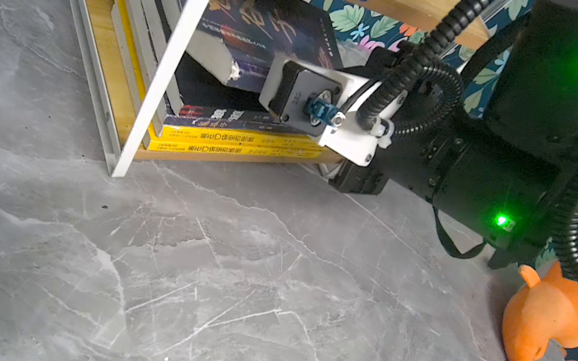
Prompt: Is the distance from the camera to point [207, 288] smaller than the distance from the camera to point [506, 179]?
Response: No

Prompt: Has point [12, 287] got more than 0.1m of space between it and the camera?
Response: Yes

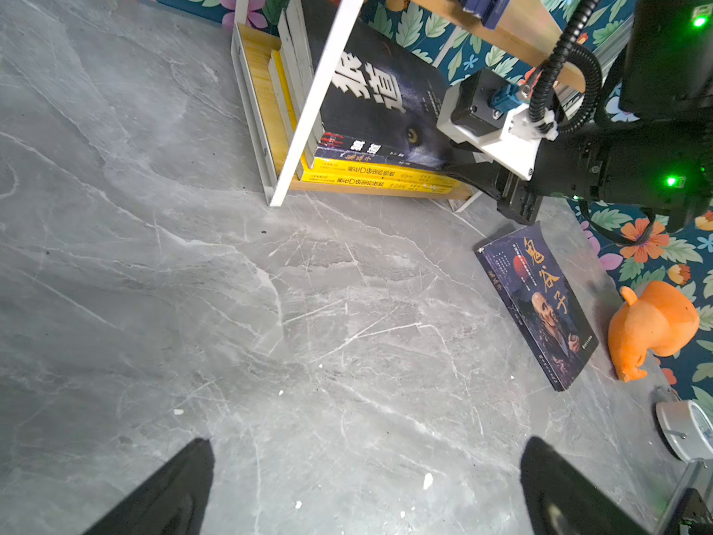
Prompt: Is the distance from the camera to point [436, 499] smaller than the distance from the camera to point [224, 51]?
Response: Yes

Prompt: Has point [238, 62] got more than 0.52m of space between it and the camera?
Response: No

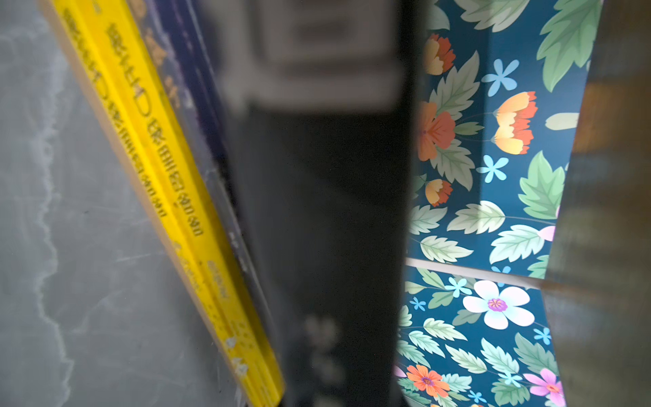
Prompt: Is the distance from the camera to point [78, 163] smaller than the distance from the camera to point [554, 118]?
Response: Yes

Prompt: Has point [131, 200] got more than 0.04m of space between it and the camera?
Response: Yes

